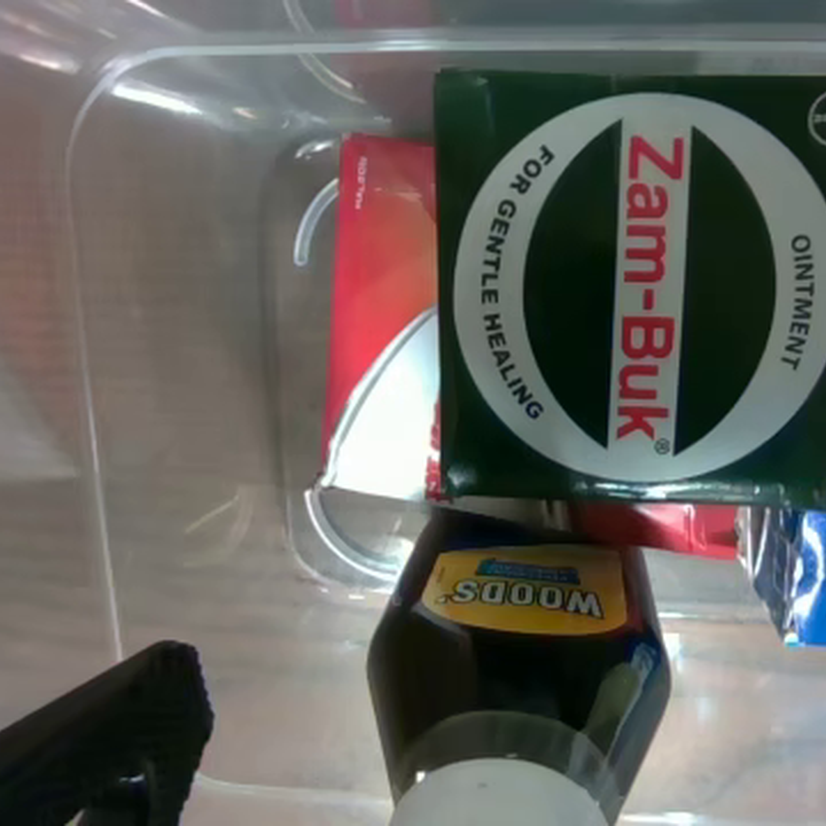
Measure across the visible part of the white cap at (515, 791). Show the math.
Real span ~ 2.3 cm
Opposite edges: (409, 791), (586, 791)
Apparent span = 586 - 409 = 177 px
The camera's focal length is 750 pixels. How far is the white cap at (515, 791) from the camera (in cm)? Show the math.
Distance from the camera = focal length * real span / apparent span = 750 * 2.3 / 177 = 9.7 cm
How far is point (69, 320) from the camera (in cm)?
17.8
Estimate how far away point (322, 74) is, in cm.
16.2
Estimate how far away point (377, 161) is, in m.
0.13
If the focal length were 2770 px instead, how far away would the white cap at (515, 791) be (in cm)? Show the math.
Distance from the camera = focal length * real span / apparent span = 2770 * 2.3 / 177 = 36.0 cm
